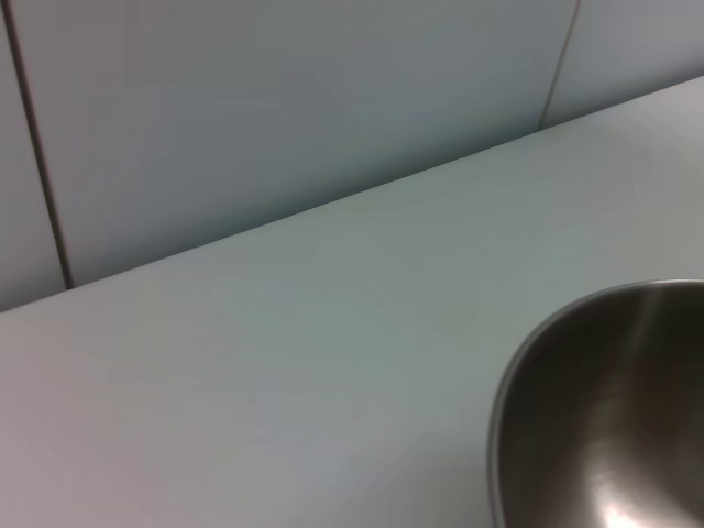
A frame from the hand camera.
[INFO] larger camera distance the point at <440, 415> or the point at <560, 121>: point at <560, 121>
[INFO] estimated depth of the point at <527, 189> (mm): 473
[INFO] the point at <188, 53> distance from viewpoint (mm): 345
[INFO] the point at <440, 415> ↔ the point at <45, 88> distance (mm): 239
[INFO] the point at <468, 51> camera range (mm): 468
[INFO] the point at <45, 88> or the point at <382, 178> farther away: point at <382, 178>
